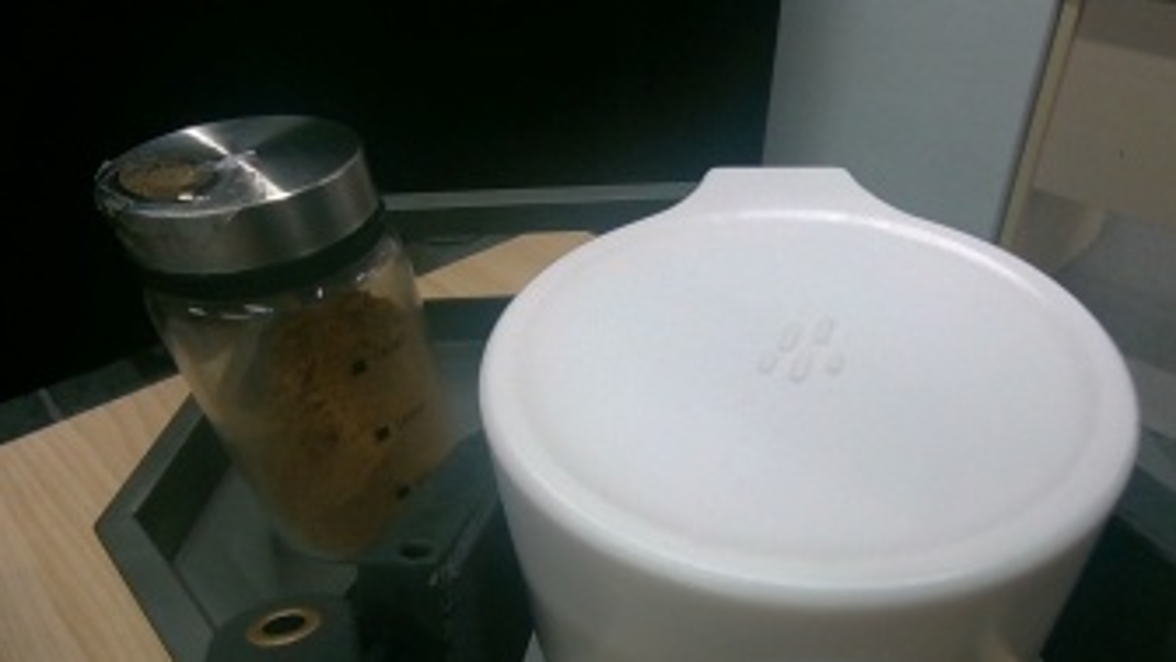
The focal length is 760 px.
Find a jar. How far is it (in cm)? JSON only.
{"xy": [239, 201], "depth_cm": 15.2}
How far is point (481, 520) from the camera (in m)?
0.075
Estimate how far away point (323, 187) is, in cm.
15.9
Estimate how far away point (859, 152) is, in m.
1.681
